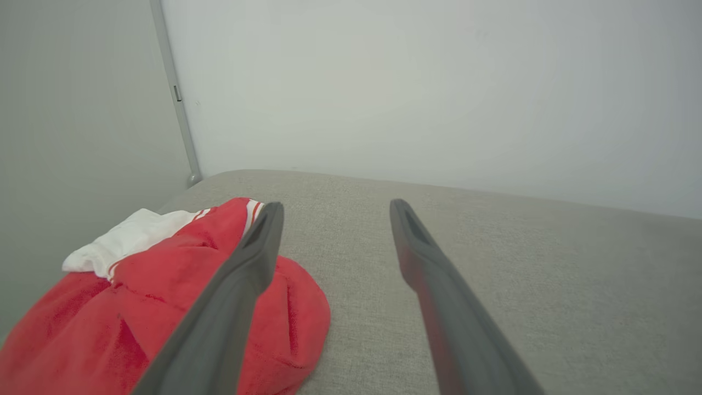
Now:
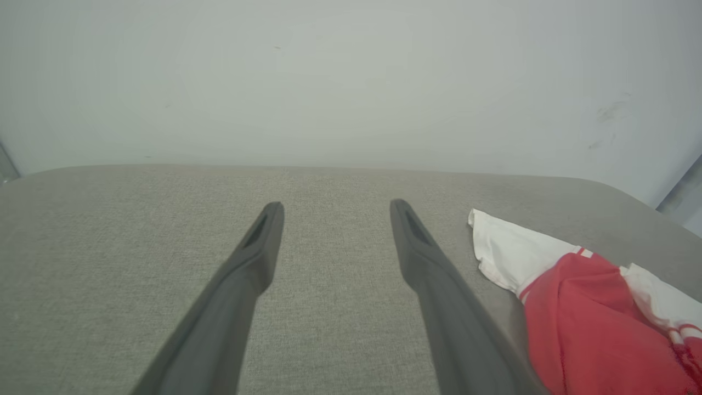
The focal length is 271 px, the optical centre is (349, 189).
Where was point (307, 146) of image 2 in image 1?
[429, 168]
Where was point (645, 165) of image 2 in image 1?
out of view
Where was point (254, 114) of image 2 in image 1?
[387, 137]
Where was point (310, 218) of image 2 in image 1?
[457, 227]
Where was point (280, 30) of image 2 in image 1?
[422, 66]
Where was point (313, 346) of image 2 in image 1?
hidden
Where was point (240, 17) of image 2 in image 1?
[390, 56]
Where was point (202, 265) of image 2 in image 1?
[378, 251]
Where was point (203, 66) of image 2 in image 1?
[353, 96]
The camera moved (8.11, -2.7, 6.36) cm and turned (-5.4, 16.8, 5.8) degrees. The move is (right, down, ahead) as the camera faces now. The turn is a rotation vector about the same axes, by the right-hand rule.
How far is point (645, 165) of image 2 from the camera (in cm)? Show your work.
Match in image 1: out of view, so can't triangulate
Estimated depth ~ 81.5 cm
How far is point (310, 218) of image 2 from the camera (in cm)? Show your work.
Match in image 1: (457, 227)
Lens distortion: small
Without the rotation = (457, 227) rotated by (5.4, -16.8, -5.8) degrees = (374, 193)
Shift in x = 374 - 310 = 64 px
Pixels from centre = 374 - 349 = 25 px
Depth = (focal length * move right - pixels from centre * move ahead) / shift = (271 * 8.11 - 25 * 6.36) / 64 = (2197.81 - 159) / 64 = 2038.81 / 64 = 31.9 cm
